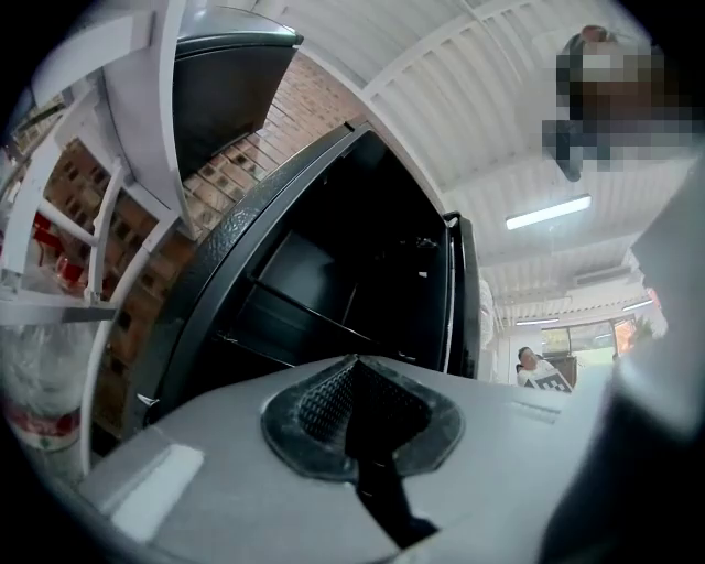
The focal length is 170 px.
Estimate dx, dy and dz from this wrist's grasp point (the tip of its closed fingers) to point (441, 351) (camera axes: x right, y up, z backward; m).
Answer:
(0.145, -0.079, -0.149)

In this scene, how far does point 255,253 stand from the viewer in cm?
11.7

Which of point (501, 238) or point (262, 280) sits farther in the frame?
point (501, 238)

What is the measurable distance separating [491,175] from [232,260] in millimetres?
2476

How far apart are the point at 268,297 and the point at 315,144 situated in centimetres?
34.5

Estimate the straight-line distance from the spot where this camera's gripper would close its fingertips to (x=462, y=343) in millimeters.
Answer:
235

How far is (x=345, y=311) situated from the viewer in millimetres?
521

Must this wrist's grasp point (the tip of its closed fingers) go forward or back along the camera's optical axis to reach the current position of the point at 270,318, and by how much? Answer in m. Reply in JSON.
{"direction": "forward", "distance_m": 0.267}

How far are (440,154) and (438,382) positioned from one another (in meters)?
2.362

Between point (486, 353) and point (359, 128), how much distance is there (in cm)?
100.7

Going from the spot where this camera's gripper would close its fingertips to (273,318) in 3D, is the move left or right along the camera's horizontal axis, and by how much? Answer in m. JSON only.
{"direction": "left", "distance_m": 0.208}

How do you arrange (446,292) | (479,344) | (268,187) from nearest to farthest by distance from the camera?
(268,187), (479,344), (446,292)

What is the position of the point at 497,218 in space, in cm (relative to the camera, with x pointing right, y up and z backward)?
(214.4, 87.9, -195.7)

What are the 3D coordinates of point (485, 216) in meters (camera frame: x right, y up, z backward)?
(1.956, 0.909, -2.021)

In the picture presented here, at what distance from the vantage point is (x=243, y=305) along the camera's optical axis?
1.113ft

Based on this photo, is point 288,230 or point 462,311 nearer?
point 462,311

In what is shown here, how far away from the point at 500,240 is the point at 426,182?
190.0cm

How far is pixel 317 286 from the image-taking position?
481 millimetres

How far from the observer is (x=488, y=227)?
214.2 cm

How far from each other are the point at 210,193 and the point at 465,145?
7.631ft

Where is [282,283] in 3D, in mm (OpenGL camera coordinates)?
(-188, -17, -416)

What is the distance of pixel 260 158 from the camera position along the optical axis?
1.601ft

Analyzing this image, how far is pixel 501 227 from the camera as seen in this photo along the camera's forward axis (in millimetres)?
2033

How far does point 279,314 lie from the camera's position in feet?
1.292

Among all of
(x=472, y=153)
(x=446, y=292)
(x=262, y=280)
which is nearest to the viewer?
(x=446, y=292)

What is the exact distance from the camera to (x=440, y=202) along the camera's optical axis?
5.505ft

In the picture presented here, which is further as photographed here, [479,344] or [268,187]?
[479,344]
